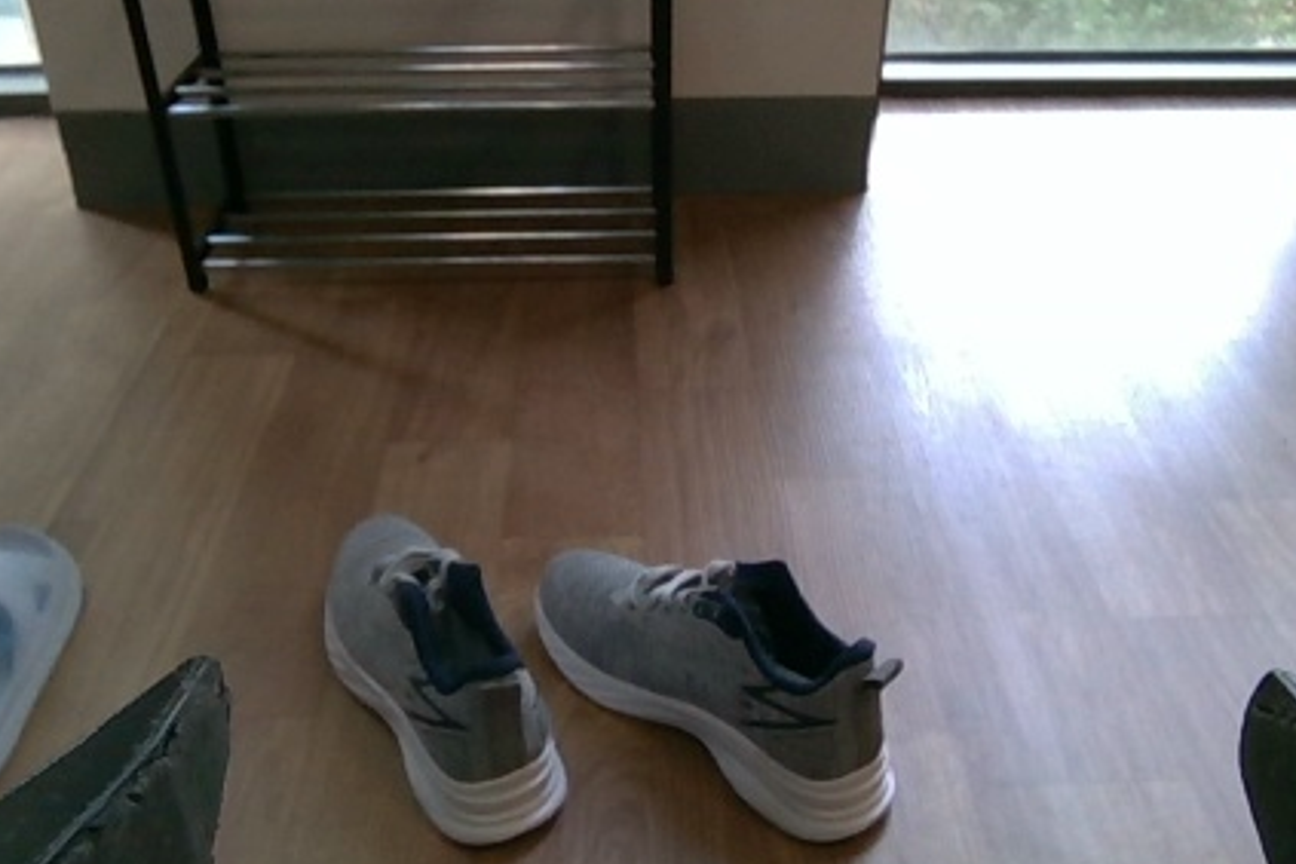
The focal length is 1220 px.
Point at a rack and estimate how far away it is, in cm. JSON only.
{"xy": [608, 216], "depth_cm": 144.2}
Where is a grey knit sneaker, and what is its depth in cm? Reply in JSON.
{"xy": [715, 651], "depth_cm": 71.5}
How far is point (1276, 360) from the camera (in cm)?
113.5
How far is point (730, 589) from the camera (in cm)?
71.8
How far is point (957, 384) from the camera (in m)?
1.11
